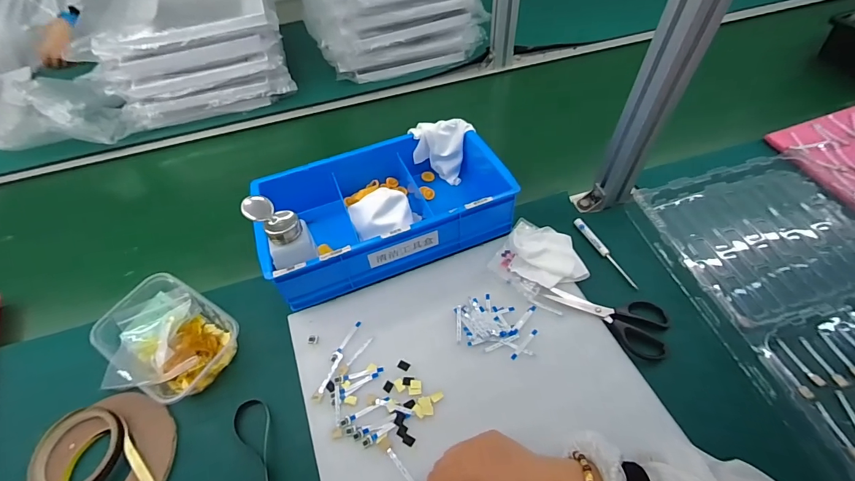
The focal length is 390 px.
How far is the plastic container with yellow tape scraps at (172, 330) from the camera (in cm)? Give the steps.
Edge pixels: (103, 389), (199, 293)
Physical size ≈ 17.6 cm
Size in pixels = √((199 - 103)² + (389 - 293)²) = 136 px
Distance = focal length · physical size / size in pixels = 390 · 17.6 / 136 = 50.5 cm
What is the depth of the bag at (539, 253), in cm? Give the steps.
Edge pixels: (502, 246), (590, 274)
Physical size ≈ 12.8 cm
Size in pixels = √((590 - 502)² + (274 - 246)²) = 92 px
Distance = focal length · physical size / size in pixels = 390 · 12.8 / 92 = 54.3 cm
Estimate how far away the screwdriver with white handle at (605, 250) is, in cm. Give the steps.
Edge pixels: (575, 219), (637, 289)
Physical size ≈ 13.5 cm
Size in pixels = √((637 - 575)² + (289 - 219)²) = 94 px
Distance = focal length · physical size / size in pixels = 390 · 13.5 / 94 = 56.0 cm
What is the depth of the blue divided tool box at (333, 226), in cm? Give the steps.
Edge pixels: (256, 252), (508, 169)
Physical size ≈ 39.9 cm
Size in pixels = √((508 - 256)² + (252 - 169)²) = 265 px
Distance = focal length · physical size / size in pixels = 390 · 39.9 / 265 = 58.7 cm
